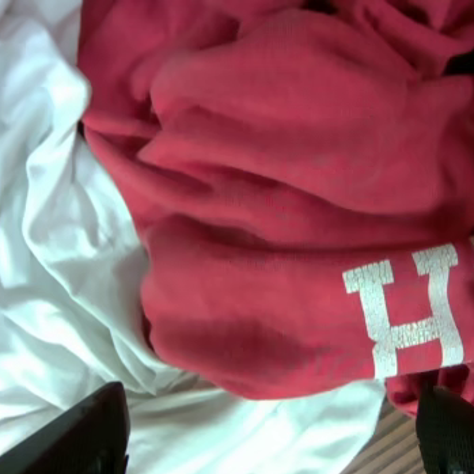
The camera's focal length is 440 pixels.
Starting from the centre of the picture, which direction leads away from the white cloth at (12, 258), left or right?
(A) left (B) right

(B)

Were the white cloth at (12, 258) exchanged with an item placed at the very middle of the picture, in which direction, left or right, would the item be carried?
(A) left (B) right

(A)

